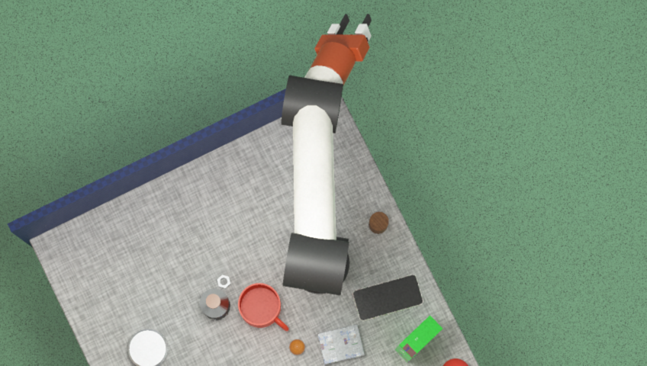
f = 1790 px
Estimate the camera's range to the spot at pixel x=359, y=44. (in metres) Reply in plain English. Estimated at 3.53 metres.
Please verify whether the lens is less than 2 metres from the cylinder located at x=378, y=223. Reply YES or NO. NO.
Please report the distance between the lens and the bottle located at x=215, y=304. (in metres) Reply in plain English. It's about 3.71 metres away.
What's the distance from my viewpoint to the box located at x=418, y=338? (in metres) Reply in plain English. Roughly 3.67 metres.
